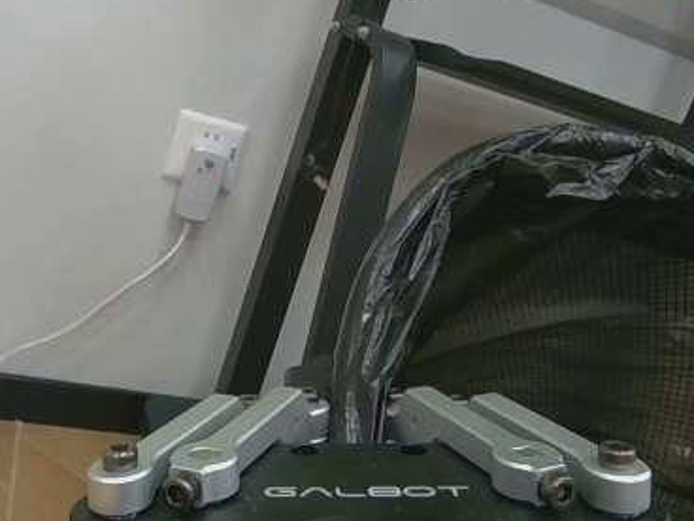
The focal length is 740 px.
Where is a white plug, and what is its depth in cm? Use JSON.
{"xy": [208, 161], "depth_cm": 86.7}
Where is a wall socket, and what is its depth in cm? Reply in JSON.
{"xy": [195, 127], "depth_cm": 87.6}
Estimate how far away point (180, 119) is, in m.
0.872
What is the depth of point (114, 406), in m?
0.957
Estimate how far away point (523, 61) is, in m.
0.980
